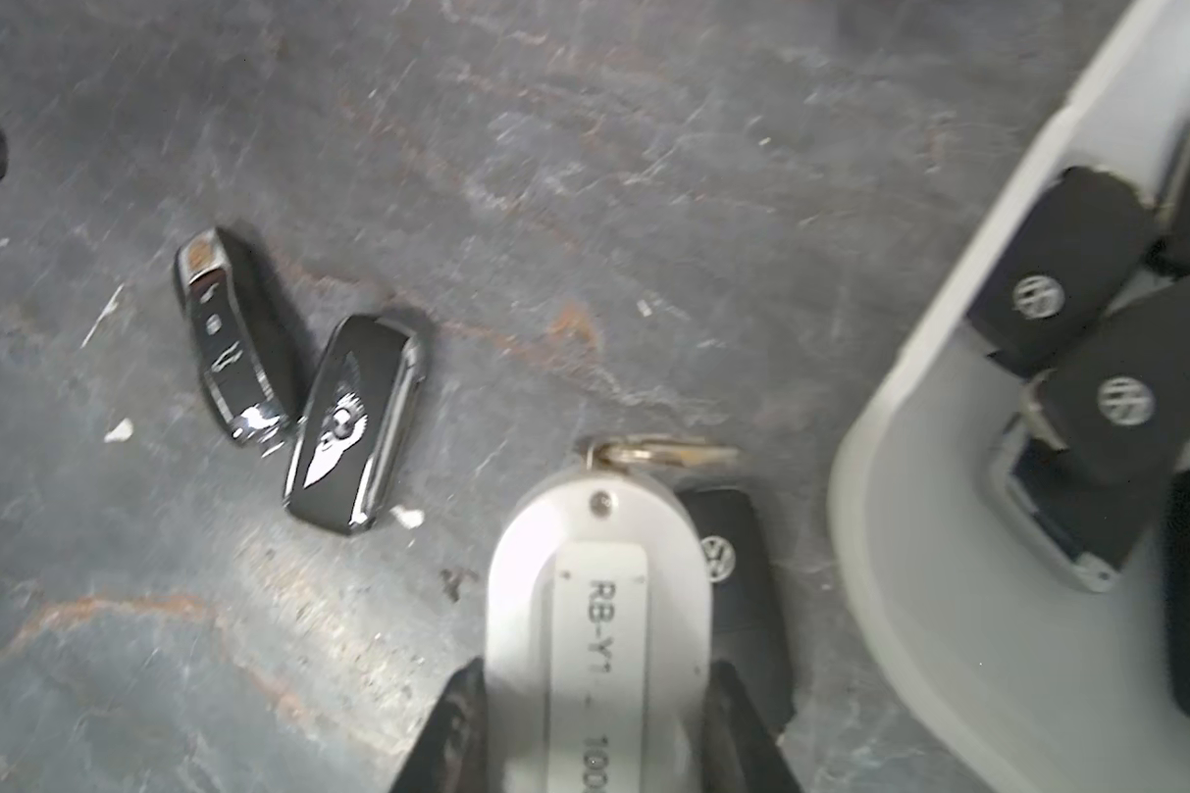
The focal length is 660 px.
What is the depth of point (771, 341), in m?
0.223
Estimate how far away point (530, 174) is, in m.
0.247
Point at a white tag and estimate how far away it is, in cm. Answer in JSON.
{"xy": [600, 572], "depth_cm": 8.5}
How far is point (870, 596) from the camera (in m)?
0.144
